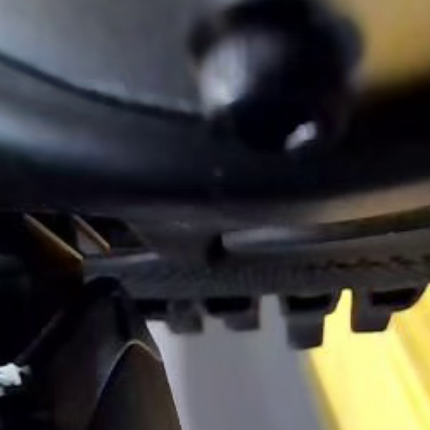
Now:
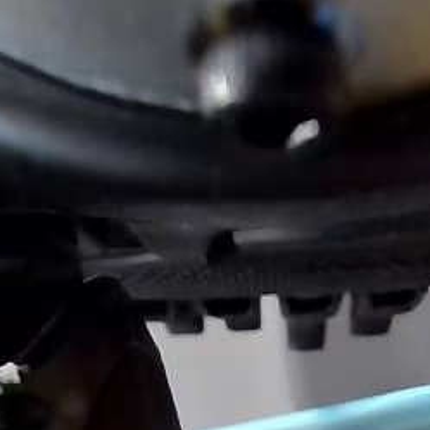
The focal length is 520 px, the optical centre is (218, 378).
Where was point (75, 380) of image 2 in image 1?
on the gripper
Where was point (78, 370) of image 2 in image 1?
on the gripper
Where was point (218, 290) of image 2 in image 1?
on the gripper
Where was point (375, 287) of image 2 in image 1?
on the gripper
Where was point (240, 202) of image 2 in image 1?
on the gripper
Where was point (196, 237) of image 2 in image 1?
on the gripper
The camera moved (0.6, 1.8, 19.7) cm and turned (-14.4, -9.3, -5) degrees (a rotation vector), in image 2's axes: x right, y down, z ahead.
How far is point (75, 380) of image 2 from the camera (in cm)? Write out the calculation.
In image 1: it moves with the camera, so can't triangulate
Estimated depth ≈ 6.2 cm
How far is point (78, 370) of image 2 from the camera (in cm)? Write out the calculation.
In image 1: it moves with the camera, so can't triangulate
Estimated depth ≈ 6.4 cm
